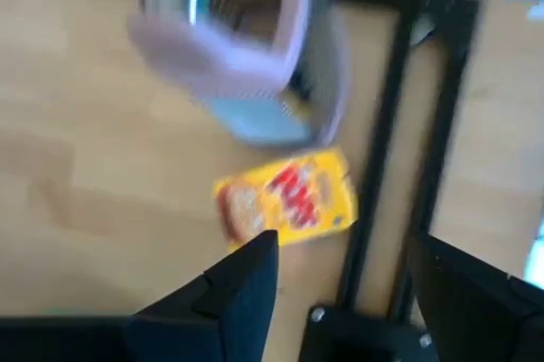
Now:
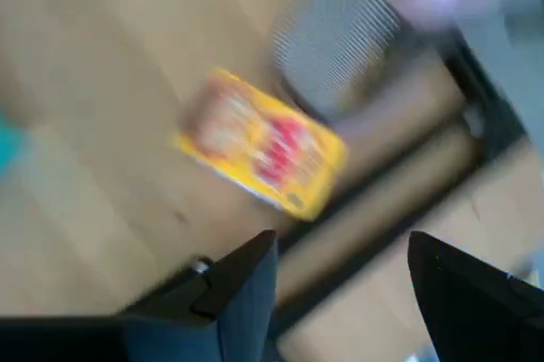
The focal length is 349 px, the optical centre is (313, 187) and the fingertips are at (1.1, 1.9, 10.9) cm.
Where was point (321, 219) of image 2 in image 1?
[367, 214]
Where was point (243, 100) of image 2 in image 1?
[244, 188]
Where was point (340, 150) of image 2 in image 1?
[337, 156]
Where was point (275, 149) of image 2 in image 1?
[292, 198]
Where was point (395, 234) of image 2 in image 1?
[432, 176]
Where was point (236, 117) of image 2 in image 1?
[250, 202]
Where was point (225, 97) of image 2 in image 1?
[232, 198]
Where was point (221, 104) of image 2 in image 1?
[233, 205]
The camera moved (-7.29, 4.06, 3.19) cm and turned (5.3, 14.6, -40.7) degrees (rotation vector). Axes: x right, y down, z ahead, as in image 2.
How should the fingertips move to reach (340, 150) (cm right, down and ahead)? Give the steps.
In image 1: (337, 156)
Lens distortion: small
Without the rotation = (337, 156) rotated by (-5.3, -14.6, 40.7) degrees = (258, 178)
Shift in x = 258 - 340 = -82 px
Pixels from centre = 258 - 313 = -55 px
Depth = (focal length * move right - pixels from centre * move ahead) / shift = (349 * (-7.29) - (-55) * 3.19) / (-82) = (-2544.21 - (-175.45)) / (-82) = -2368.76 / (-82) = 28.9 cm
Right of the camera = (x - centre x) * depth / focal length = (340 - 313) * 28.9 / 349 = 2.2 cm
Down from the camera = (y - centre y) * depth / focal length = (150 - 187) * 28.9 / 349 = -3.1 cm
From the fingertips = (right, down, depth) - fingertips = (2.2, -3.1, 28.9) - (1.1, 1.9, 10.9) = (1.1, -5.0, 18.0) cm
If I closed now, would that point be between the fingertips? no
